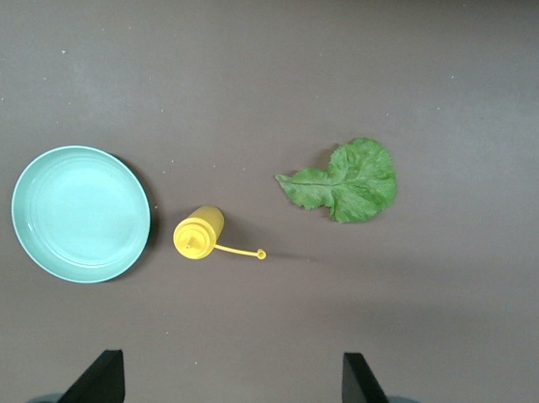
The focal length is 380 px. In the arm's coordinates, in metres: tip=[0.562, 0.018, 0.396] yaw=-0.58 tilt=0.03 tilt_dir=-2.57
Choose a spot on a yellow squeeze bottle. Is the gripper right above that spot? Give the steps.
Yellow squeeze bottle: at (197, 232)
Where the gripper would land: (254, 228)
Offset right in the picture ≈ -0.058 m
Offset up in the picture ≈ 0.018 m
Picture right, in the arm's axes = (cos(yaw), sin(yaw)) = (cos(-0.58), sin(-0.58)) = (0.836, -0.548)
Picture up, in the arm's axes = (-sin(yaw), cos(yaw)) = (0.548, 0.836)
Move = offset right × picture right + offset up × picture up = -0.058 × (0.836, -0.548) + 0.018 × (0.548, 0.836) = (-0.039, 0.047) m
New position = tip + move = (0.562, 0.018) + (-0.039, 0.047) = (0.523, 0.065) m
Length of the move = √((-0.039)² + 0.047²) = 0.061 m
Lined up (within 0.02 m)? 0.061 ≥ 0.02, so no
